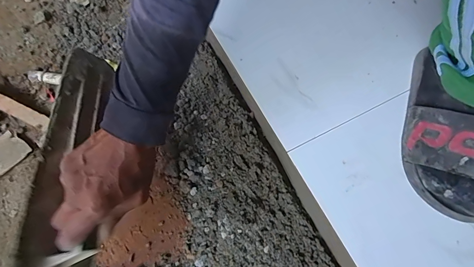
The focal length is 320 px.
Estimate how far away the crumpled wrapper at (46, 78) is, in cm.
58.7
